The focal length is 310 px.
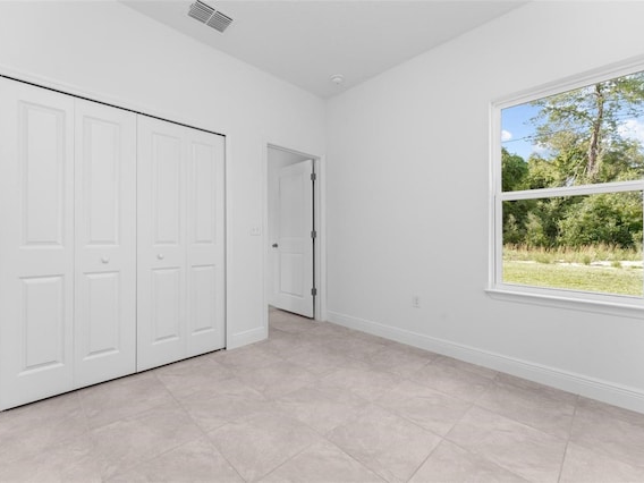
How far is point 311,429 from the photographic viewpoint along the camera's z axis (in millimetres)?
1785

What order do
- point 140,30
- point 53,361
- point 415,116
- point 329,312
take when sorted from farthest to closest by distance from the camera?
point 329,312 > point 415,116 > point 140,30 > point 53,361

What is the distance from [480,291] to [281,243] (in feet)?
9.19

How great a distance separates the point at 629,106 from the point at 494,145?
0.82 metres

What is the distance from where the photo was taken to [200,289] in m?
2.87

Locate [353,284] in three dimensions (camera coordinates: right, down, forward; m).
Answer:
(0.37, 0.52, 3.81)

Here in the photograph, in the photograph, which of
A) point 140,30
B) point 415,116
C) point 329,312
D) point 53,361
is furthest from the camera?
point 329,312

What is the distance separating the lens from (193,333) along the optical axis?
2.82 m

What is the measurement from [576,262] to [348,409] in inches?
78.9

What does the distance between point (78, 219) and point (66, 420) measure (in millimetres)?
1301

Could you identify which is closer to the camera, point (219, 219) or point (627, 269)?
point (627, 269)

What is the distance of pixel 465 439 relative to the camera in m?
1.73

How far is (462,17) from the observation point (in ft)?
8.68

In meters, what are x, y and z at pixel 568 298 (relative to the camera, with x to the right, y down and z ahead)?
(1.79, 0.42, 2.35)

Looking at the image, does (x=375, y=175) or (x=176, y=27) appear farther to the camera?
(x=375, y=175)

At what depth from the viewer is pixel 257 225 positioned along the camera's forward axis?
3313 millimetres

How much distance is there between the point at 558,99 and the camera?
2500 millimetres

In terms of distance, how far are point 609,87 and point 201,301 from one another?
3.60 meters

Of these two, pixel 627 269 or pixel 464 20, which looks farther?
pixel 464 20

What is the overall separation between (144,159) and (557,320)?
344cm

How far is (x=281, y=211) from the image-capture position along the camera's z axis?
4.67 metres

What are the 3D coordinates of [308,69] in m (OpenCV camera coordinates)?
(-0.15, -1.87, 3.38)

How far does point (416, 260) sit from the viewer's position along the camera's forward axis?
320 centimetres
